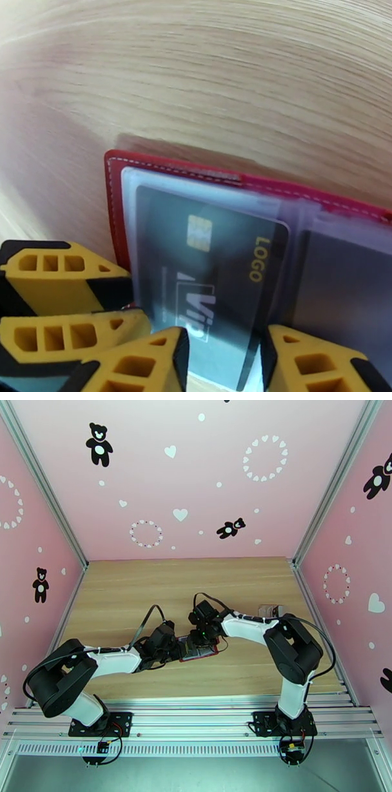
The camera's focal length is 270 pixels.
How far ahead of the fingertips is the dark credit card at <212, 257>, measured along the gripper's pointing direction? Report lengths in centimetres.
Along the tool axis, the dark credit card at <212, 257> sits beyond the tool tip by 1.1 centimeters.
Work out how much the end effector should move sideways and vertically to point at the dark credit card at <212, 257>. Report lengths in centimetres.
To aim the arm at the dark credit card at <212, 257>, jog it 0.5 centimeters left and 3.0 centimeters up.
